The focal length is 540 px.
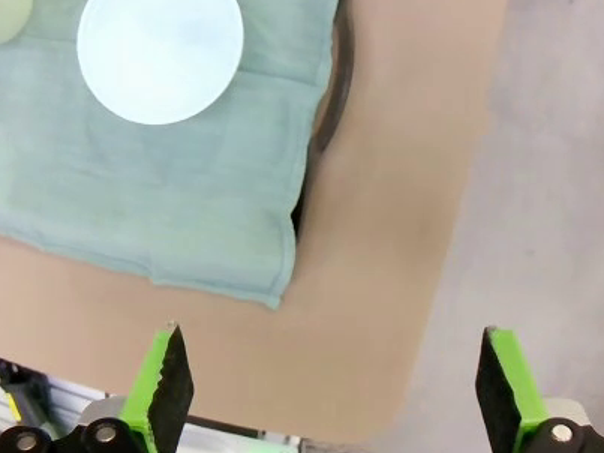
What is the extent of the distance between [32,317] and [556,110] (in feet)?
4.110

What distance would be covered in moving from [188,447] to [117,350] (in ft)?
0.757

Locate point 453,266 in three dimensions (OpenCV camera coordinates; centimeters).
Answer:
(39.0, 10.5, 136.8)

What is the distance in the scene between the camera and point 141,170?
405 millimetres

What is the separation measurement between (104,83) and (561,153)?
1234 mm

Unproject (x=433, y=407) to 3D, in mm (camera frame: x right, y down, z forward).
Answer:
(373, 523, 1478)

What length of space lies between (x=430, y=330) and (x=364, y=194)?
1091 millimetres

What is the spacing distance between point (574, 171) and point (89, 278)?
1240 millimetres

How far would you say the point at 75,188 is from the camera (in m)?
0.407

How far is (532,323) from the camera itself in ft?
4.582

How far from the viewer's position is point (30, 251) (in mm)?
439

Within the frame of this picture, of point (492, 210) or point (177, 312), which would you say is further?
point (492, 210)

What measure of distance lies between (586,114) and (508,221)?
34.8 cm

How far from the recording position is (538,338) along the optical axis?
1406 millimetres

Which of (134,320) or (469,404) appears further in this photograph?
(469,404)

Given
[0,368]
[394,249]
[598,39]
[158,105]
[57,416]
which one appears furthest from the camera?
[598,39]

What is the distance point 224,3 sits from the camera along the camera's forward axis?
32.5cm

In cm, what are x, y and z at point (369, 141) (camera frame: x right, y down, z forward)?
(5.0, -6.3, 40.1)

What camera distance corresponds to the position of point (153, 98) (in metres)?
0.343

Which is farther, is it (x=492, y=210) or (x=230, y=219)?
(x=492, y=210)

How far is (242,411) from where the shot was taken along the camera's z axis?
46.6cm

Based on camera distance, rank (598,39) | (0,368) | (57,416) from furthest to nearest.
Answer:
(598,39)
(57,416)
(0,368)

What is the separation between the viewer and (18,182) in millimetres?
407
